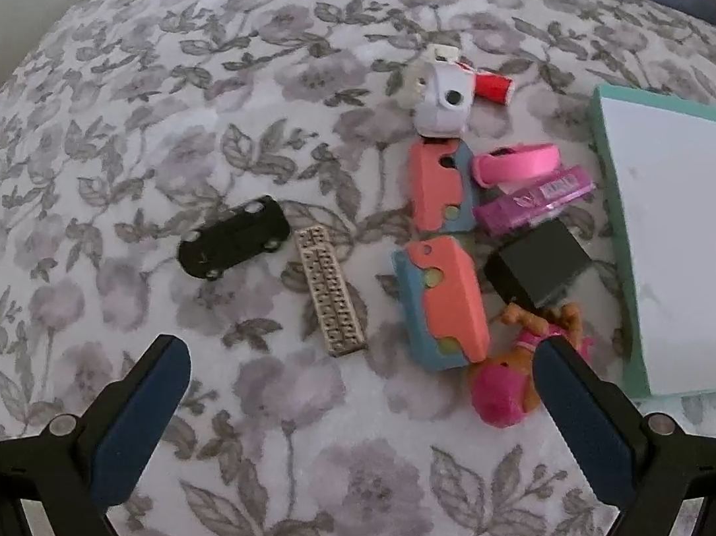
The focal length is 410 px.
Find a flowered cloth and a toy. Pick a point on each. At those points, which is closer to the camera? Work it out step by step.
Flowered cloth: pixel (307, 488), depth: about 19.0 cm
Toy: pixel (439, 294), depth: about 21.0 cm
Compare the depths: 19.0 < 21.0
Closer: flowered cloth
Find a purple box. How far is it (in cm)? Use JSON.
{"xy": [534, 202], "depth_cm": 22.0}
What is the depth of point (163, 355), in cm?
9.2
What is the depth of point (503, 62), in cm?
32.5
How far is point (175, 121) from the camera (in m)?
0.333
